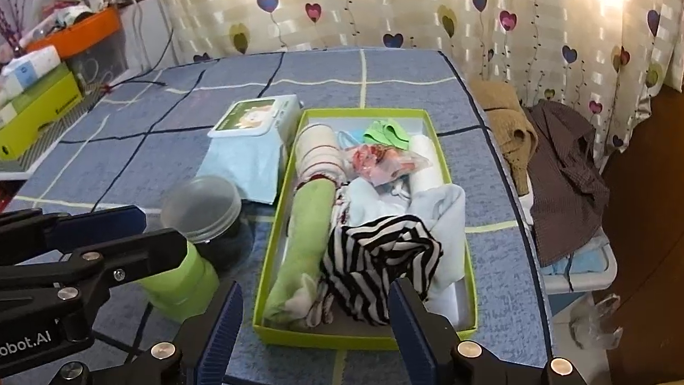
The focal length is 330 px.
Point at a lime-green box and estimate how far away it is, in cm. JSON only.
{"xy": [374, 340], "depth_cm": 19.8}
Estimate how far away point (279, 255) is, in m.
0.265
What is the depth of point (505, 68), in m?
0.677
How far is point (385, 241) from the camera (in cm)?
20.3
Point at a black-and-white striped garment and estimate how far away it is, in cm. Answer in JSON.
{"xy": [365, 258], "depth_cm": 20.8}
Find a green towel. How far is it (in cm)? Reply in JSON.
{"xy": [291, 296], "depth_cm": 20.5}
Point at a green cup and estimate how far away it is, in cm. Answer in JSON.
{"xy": [182, 292], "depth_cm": 21.3}
